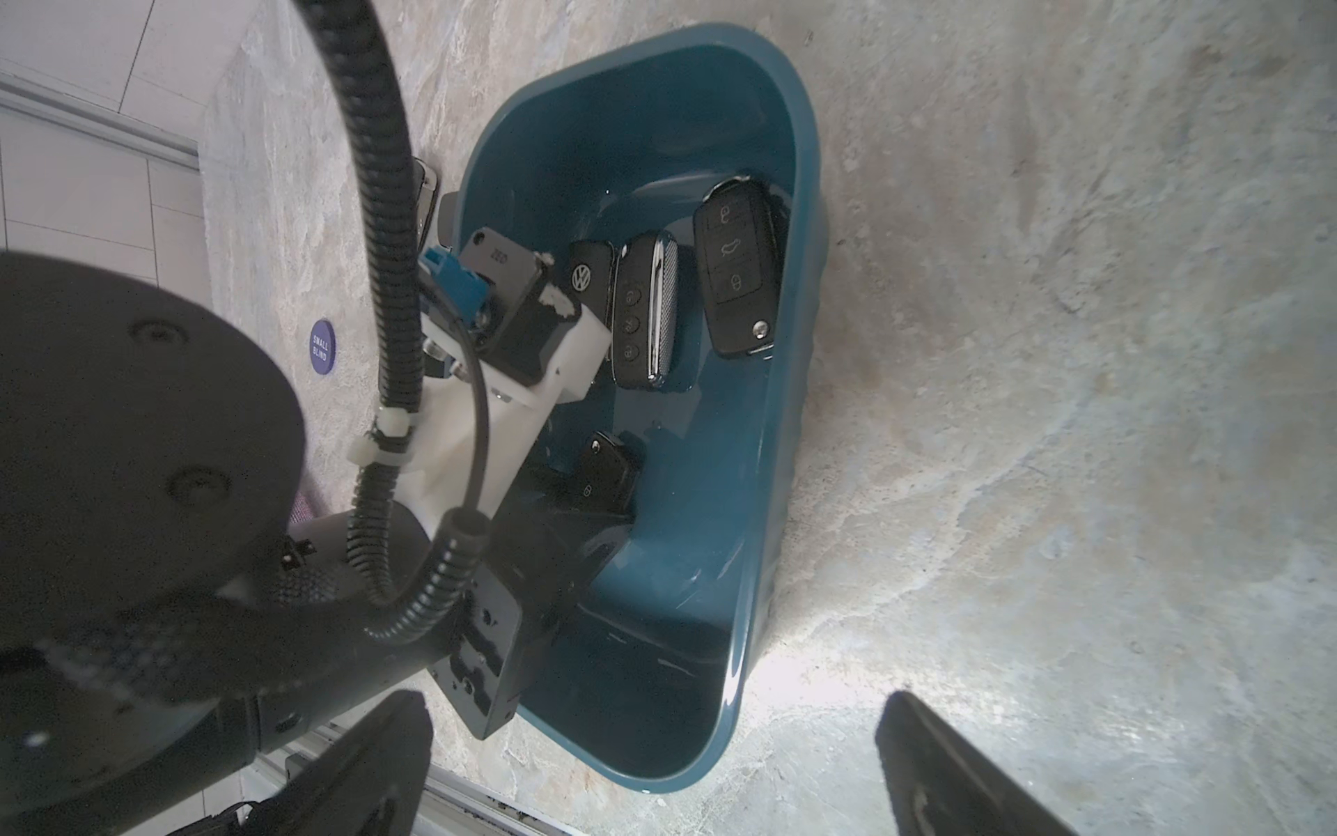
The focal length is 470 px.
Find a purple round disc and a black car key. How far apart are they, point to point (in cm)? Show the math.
Purple round disc: pixel (322, 332), depth: about 46.1 cm
Black car key: pixel (731, 221), depth: about 19.1 cm
Offset in the image plane: about 35.5 cm
Depth offset = 46.1 - 19.1 = 27.0 cm
Total distance = sqrt(offset in the image plane^2 + depth offset^2) = sqrt(35.5^2 + 27.0^2) = 44.6 cm
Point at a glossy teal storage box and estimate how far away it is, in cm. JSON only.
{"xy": [606, 149], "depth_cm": 21.4}
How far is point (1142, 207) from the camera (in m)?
0.139
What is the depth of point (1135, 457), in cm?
14.3
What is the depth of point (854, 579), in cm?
19.0
